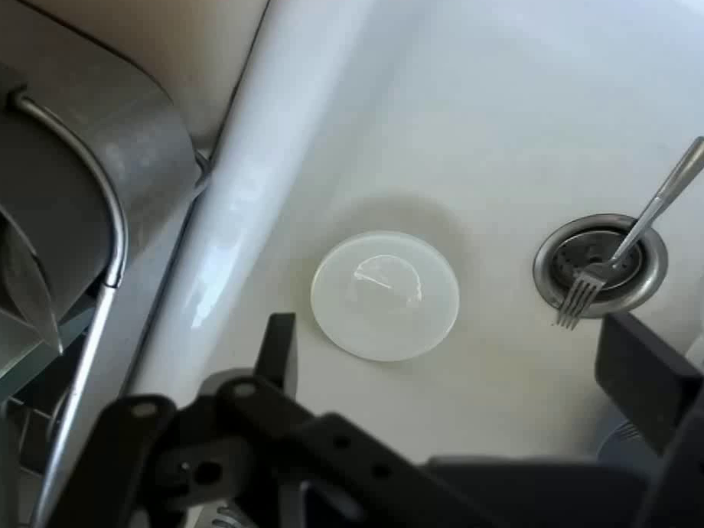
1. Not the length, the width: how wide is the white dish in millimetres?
138
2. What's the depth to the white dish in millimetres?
536
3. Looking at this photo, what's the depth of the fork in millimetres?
479
